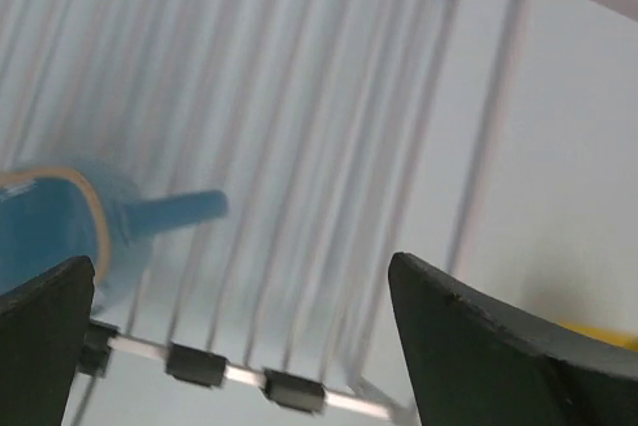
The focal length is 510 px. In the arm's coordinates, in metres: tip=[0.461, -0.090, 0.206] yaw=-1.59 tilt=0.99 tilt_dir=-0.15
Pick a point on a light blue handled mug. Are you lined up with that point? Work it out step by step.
Light blue handled mug: pixel (41, 231)
Where the gripper would land, going straight down: (190, 260)
Error right in the image ~ -0.064 m
Error up in the image ~ 0.012 m
Image right, in the arm's axes = (cos(yaw), sin(yaw)) = (cos(-1.59), sin(-1.59)) = (-0.019, -1.000)
Image up, in the arm's axes = (-sin(yaw), cos(yaw)) = (1.000, -0.019)
Move = error right * image right + error up * image up = -0.064 * (-0.019, -1.000) + 0.012 * (1.000, -0.019) = (0.013, 0.064) m
Goal = tip + move = (0.461, -0.090) + (0.013, 0.064) = (0.474, -0.026) m
Distance to move = sqrt(0.013**2 + 0.064**2) = 0.065 m
Lined up (within 0.02 m)? 0.065 >= 0.02, so no
